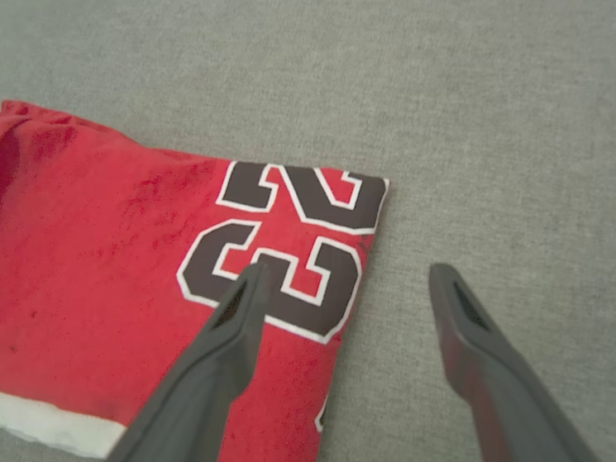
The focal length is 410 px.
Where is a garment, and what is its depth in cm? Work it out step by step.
Pixel: (64, 273)
Opposite edges: (85, 453), (161, 150)
Size in the image = √((161 − 85)² + (453 − 150)²) = 312 px
Physical size ≈ 14.9 cm
Depth = focal length × physical size ÷ size in the image = 410 × 14.9 ÷ 312 = 19.6 cm
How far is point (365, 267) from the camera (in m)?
0.194
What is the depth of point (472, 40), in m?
0.236
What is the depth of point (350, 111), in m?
0.228
